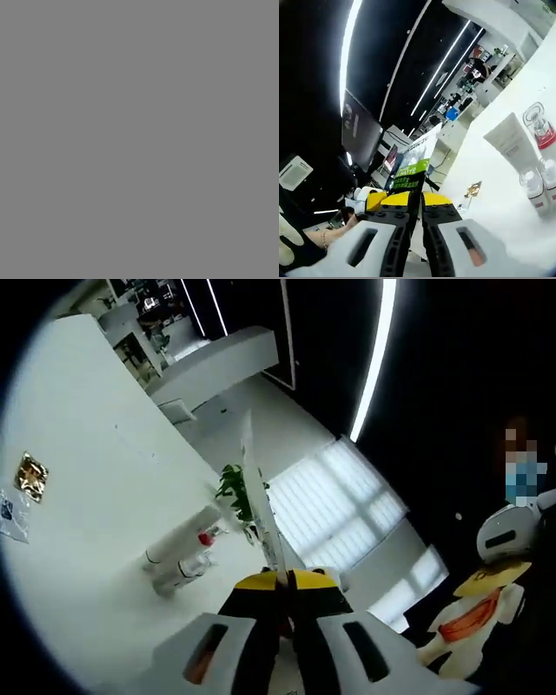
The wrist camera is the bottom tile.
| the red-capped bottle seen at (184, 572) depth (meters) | 0.23 |
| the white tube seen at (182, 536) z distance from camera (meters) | 0.24 |
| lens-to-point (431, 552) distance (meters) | 2.08 |
